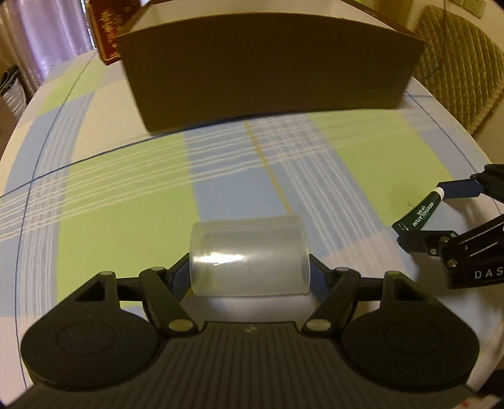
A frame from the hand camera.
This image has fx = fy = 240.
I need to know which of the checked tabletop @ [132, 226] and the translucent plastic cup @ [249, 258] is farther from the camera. checked tabletop
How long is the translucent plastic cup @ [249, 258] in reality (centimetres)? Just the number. 7.1
